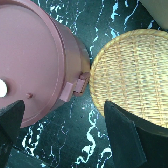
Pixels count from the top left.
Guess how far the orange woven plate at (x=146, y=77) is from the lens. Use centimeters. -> 26.6 centimetres
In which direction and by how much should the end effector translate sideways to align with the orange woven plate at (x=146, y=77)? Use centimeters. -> Right by 14.2 centimetres
